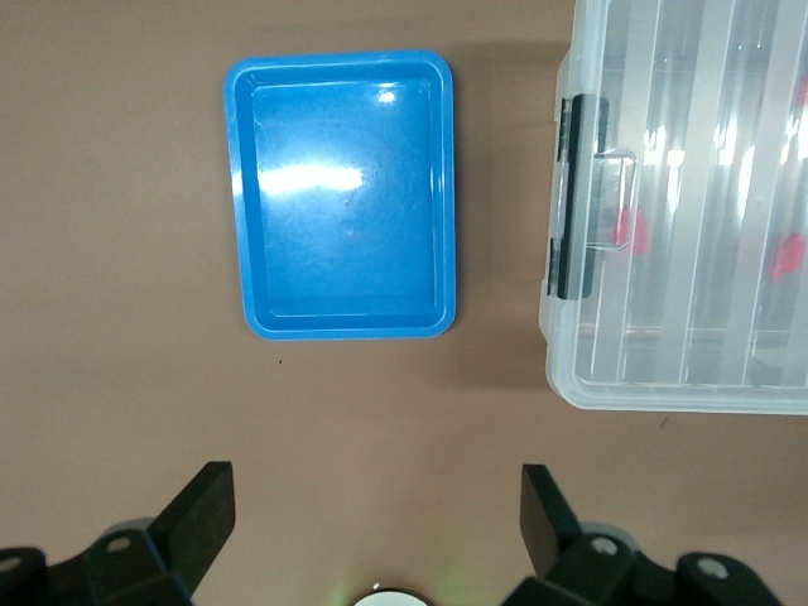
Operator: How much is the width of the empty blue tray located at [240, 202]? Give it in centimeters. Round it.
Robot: 27 cm
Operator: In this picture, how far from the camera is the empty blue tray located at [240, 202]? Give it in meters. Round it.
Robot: 0.58 m
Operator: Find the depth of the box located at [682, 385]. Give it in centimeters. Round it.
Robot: 49 cm
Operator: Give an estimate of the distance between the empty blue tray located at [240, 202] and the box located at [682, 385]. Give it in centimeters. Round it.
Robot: 53 cm
